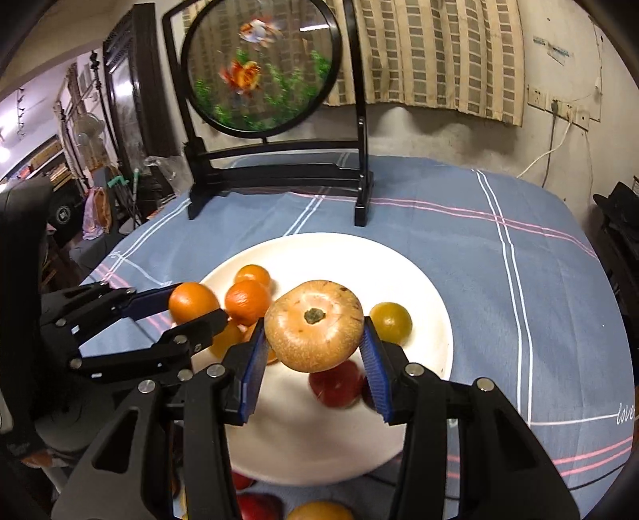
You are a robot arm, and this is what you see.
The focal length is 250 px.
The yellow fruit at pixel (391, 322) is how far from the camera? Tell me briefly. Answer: 7.2 in from the camera.
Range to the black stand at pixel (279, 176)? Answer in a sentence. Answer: The black stand at pixel (279, 176) sits about 16.7 in away.
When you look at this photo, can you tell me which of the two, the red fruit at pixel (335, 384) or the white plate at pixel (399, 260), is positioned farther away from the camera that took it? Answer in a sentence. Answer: The white plate is further.
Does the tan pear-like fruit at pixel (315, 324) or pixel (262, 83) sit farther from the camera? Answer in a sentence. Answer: The more distant is pixel (262, 83).
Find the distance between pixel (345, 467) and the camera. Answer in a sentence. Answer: It's roughly 4.5 in from the lens.
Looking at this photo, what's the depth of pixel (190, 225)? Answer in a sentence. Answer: It's 16.7 in away.
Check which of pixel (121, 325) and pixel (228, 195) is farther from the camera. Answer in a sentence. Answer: It would be pixel (228, 195).
